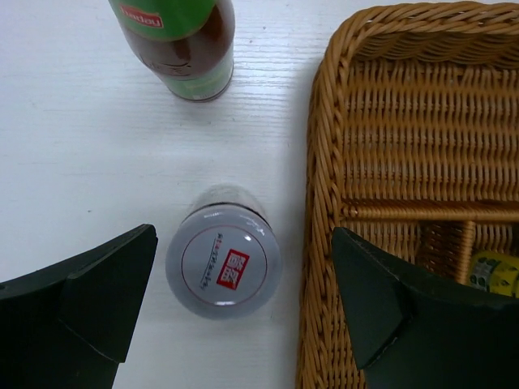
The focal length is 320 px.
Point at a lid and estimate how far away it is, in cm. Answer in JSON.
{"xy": [224, 257], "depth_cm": 16.4}
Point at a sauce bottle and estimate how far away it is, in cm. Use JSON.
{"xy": [181, 38], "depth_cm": 11.8}
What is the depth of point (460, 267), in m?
0.215
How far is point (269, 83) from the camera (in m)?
0.243
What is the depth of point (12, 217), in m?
0.244
